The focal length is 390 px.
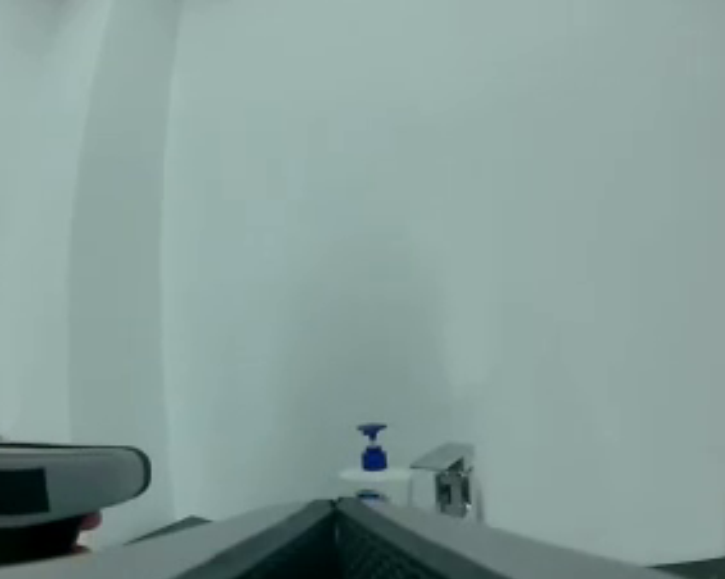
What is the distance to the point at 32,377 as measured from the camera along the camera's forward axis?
567 mm

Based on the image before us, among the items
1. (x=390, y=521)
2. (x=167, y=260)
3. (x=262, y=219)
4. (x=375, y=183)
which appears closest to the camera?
(x=390, y=521)

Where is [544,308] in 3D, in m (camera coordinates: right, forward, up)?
(0.232, 0.472, -0.023)

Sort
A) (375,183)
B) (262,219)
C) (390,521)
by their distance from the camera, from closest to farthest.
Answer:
(390,521), (375,183), (262,219)

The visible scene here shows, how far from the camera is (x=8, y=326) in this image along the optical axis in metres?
0.62

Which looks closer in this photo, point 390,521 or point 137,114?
point 390,521

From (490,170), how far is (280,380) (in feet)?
1.47

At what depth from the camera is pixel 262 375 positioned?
2.017 ft

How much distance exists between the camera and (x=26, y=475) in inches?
4.35

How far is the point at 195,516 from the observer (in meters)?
0.63

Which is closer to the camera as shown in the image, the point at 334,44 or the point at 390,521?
the point at 390,521

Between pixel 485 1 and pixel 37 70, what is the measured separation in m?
1.09

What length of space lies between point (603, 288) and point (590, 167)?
16.0cm

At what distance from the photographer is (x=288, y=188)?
2.111 feet

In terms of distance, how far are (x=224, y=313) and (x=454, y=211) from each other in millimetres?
425

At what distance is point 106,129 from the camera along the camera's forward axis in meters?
0.65

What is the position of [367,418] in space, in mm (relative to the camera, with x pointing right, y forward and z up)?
(9, 541, -187)

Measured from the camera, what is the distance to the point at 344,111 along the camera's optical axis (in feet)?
2.04

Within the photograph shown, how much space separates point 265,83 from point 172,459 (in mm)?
768

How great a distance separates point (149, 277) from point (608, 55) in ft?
2.87

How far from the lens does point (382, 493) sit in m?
0.42

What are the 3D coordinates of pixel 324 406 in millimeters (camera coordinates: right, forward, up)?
(-57, 568, -178)

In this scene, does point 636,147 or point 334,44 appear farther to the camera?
point 334,44
